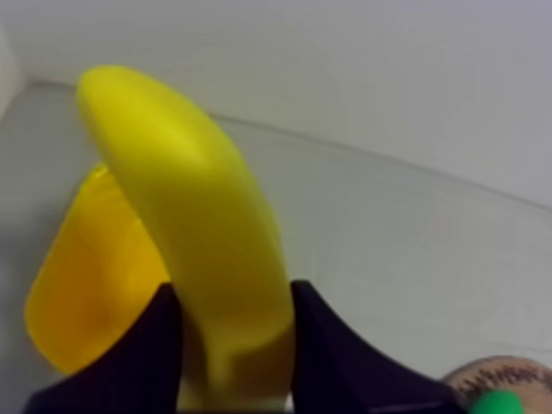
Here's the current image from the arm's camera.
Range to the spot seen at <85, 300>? around 433 mm
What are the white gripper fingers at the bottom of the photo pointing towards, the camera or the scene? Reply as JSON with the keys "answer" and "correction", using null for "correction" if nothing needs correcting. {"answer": "the scene", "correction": "The gripper fingers are black, not white."}
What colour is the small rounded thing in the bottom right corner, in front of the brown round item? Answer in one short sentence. It is green.
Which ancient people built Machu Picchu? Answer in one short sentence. The Inca built Machu Picchu.
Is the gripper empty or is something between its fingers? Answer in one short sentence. A yellow banana-shaped object is between its fingers.
